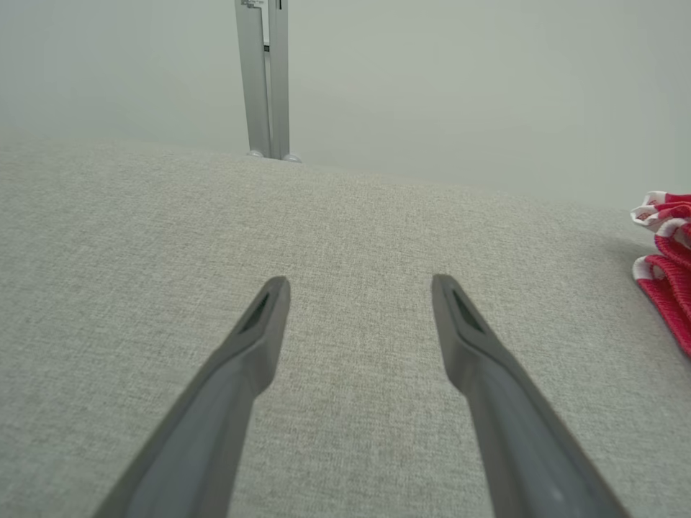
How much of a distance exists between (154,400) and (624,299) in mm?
279

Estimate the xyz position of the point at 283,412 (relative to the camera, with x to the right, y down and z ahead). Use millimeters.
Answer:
(-26, 65, 150)

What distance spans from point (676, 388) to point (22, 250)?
1.237ft

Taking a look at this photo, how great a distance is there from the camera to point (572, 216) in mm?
319

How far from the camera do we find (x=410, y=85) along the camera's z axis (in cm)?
56.4

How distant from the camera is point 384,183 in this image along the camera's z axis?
0.340 metres

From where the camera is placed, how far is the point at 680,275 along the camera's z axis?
218 millimetres

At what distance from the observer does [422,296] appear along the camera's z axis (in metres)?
0.212

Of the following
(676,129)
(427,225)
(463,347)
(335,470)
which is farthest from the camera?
(676,129)

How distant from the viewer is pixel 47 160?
0.998 ft

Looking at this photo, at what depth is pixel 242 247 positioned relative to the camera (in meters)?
0.228

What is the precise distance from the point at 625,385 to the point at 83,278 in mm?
295

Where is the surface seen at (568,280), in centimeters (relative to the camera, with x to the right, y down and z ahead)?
(15.1, 1.5, 23.8)

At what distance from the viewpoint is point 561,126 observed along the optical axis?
1.875 feet

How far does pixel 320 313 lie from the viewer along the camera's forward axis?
0.193 metres

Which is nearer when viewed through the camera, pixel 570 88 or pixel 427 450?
pixel 427 450

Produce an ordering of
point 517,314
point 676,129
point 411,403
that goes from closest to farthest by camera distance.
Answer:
1. point 411,403
2. point 517,314
3. point 676,129

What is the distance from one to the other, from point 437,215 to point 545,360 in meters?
0.143

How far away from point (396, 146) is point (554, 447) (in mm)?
616

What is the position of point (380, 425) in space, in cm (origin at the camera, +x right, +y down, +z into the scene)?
(1.5, 7.0, 15.0)

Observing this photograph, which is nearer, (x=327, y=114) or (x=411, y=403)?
(x=411, y=403)

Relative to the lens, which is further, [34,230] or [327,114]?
[327,114]

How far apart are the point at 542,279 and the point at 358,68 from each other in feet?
1.523
